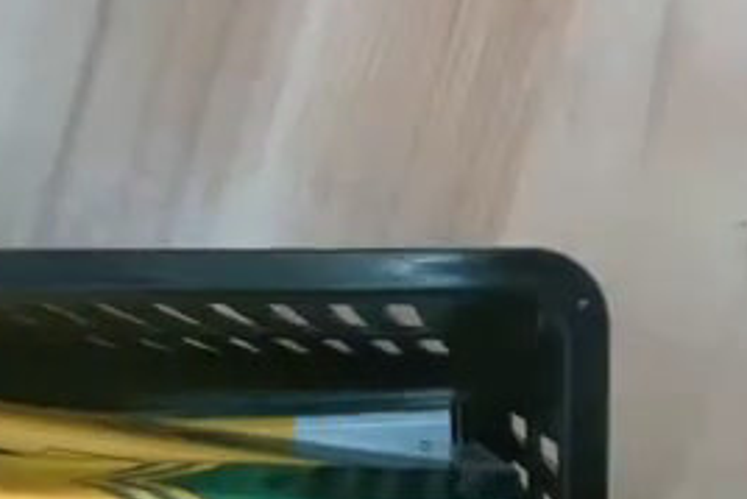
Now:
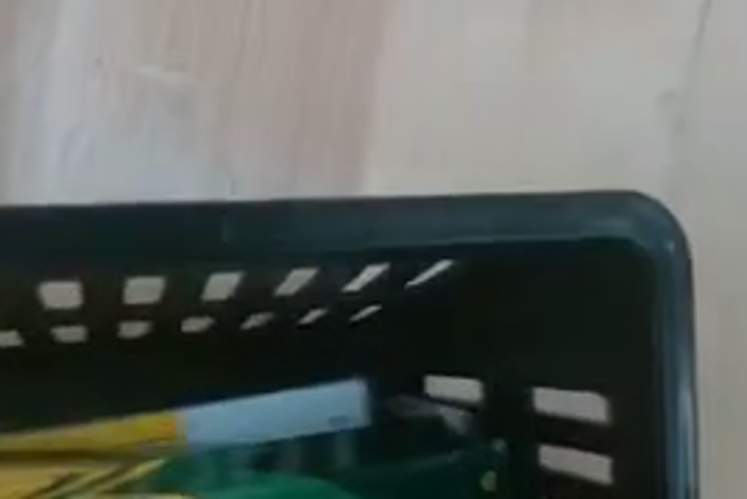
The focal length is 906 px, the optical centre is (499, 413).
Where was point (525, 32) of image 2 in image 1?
[636, 162]
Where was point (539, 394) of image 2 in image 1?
moved
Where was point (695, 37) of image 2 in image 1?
out of view
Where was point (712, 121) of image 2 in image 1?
out of view
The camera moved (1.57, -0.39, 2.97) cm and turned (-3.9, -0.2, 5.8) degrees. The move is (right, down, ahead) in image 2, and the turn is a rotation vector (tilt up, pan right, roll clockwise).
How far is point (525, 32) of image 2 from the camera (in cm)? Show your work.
Same point in image 1: (636, 162)
Lens distortion: small
With the camera's turn undone = (636, 162) rotated by (3.9, 0.2, -5.8) degrees = (612, 81)
Shift in x = 612 − 525 = 87 px
Pixels from centre = 612 − 499 = 113 px
Depth = (focal length × move right − pixels from centre × move ahead) ÷ shift = (906 × 1.57 − 113 × 2.97) ÷ 87 = (1422.42 − 335.61) ÷ 87 = 1086.81 ÷ 87 = 12.5 cm
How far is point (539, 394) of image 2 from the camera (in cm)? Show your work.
Same point in image 1: it moved, so can't triangulate
Estimated depth ≈ 11.1 cm
